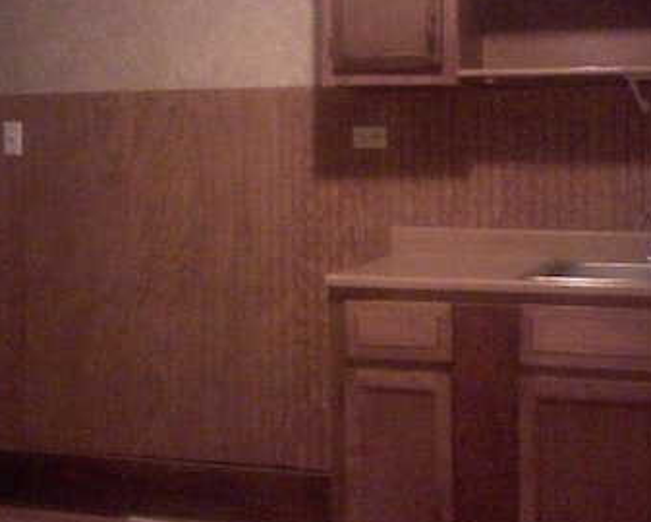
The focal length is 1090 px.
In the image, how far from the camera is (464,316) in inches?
109

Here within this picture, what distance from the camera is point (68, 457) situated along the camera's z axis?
3810 millimetres

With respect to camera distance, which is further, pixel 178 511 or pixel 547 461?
pixel 178 511

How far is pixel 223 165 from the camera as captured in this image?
11.7 ft

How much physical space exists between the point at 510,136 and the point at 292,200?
29.1 inches

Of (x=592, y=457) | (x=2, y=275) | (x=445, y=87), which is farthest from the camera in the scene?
(x=2, y=275)

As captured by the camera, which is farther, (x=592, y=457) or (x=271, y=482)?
(x=271, y=482)

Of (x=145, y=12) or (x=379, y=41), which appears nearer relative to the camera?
(x=379, y=41)

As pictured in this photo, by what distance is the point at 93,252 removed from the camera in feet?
12.3

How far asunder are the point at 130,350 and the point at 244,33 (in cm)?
113

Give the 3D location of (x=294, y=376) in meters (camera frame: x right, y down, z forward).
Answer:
(-0.10, 0.37, 3.54)

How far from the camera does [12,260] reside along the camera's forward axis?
3.87m

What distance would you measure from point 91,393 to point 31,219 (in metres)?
0.64

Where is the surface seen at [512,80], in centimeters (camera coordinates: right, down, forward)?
(53, -51, 303)

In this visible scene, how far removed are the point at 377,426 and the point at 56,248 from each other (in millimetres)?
1502

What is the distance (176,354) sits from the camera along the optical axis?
3669 mm

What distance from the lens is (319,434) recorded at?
11.5 ft

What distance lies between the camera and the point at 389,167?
132 inches

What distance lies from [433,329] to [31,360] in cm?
169

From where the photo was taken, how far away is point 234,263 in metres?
3.58

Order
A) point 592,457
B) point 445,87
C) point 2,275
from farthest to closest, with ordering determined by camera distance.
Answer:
point 2,275 → point 445,87 → point 592,457

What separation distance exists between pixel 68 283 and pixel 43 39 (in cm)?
85

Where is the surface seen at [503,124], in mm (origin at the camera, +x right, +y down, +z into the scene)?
(534, -408, 3222)
